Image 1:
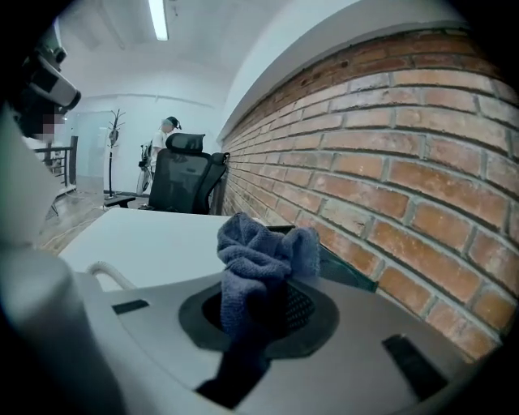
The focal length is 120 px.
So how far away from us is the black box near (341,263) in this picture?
around 0.215 m

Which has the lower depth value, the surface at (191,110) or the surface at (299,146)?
the surface at (299,146)

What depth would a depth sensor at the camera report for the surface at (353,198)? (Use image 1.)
around 0.225 m

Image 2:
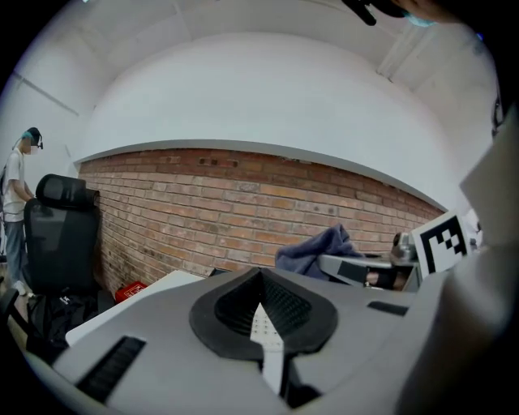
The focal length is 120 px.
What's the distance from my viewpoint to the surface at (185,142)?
around 0.524 m

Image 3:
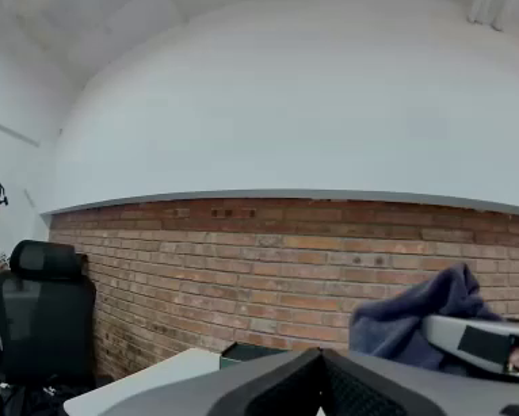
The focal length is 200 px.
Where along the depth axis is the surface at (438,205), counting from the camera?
around 0.617 m

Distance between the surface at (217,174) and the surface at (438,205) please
around 0.910 m

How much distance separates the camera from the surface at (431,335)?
around 0.098 m

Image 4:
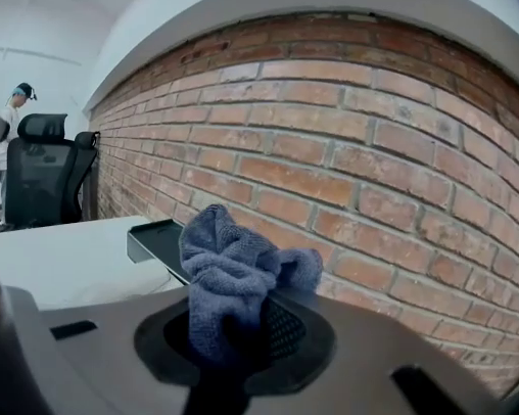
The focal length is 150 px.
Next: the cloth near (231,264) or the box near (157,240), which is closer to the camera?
the cloth

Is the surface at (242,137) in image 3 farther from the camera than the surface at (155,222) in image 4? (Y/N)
Y

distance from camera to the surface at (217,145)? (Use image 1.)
around 2.491 m

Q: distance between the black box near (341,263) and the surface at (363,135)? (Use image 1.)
around 0.284 m

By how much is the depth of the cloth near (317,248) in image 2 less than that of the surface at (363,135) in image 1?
0.042 m

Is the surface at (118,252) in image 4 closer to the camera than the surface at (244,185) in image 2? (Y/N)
Y

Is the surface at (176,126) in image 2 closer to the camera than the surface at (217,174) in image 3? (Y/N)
Y

